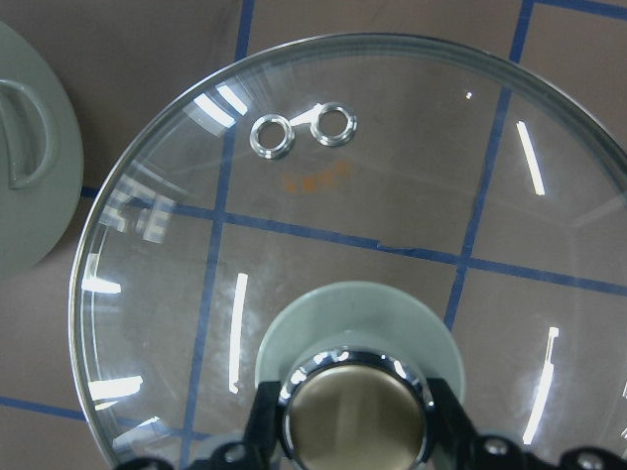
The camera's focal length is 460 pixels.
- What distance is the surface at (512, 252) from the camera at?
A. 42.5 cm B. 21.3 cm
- A
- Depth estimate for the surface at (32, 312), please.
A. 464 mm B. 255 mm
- A
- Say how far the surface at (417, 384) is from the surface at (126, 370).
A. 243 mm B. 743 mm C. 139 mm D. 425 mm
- C
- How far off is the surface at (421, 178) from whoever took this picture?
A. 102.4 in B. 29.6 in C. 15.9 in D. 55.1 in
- C
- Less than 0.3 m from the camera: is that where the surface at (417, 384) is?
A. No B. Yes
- B
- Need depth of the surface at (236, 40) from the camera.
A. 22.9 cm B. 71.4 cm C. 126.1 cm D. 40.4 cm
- D
